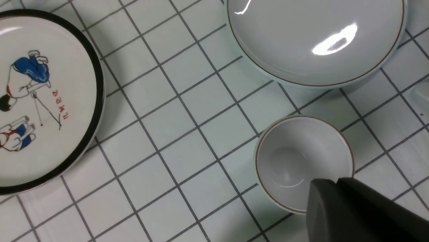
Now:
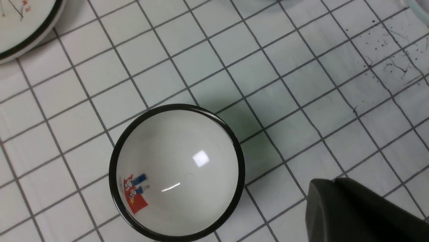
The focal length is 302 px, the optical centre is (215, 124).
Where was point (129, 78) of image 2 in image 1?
[176, 186]
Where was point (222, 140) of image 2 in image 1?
out of view
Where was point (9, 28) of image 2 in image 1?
[48, 139]
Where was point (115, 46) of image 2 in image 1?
[159, 150]
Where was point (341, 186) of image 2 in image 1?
on the gripper
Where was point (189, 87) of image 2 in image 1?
[239, 194]
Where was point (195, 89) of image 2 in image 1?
[247, 197]
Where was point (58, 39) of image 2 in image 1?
[99, 146]
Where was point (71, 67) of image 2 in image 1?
[115, 177]
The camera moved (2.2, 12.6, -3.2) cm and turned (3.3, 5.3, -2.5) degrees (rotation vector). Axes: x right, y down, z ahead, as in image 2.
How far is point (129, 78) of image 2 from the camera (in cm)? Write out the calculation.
In image 1: (176, 186)
Lens distortion: small
Corrected for the turn = (176, 186) rotated by (-3.3, -5.3, 2.5) degrees = (143, 203)
Shift in y = 203 - 78 = 125 px
Pixels from centre = 203 - 124 = 79 px
Depth = (focal length · move down - pixels from centre · move ahead) / shift = (302 · 12.6 - 79 · (-3.2)) / 125 = (3805.2 - (-252.8)) / 125 = 4058 / 125 = 32.5 cm
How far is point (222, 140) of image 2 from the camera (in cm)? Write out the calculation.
In image 1: out of view, so can't triangulate
Depth by eye ≈ 26.9 cm
